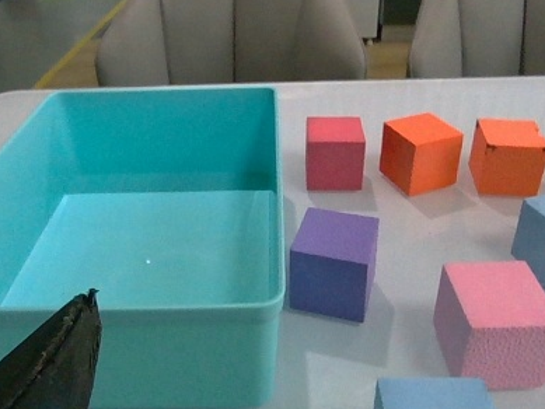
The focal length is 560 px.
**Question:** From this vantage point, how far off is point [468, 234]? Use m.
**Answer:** 0.534 meters

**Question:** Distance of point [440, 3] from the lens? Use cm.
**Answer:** 98.6 centimeters

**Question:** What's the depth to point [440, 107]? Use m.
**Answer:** 0.781 meters

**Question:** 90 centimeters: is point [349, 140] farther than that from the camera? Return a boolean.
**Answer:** False

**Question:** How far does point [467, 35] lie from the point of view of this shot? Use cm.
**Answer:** 102.2 centimeters

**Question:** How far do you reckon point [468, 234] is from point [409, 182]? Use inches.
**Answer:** 3.1 inches

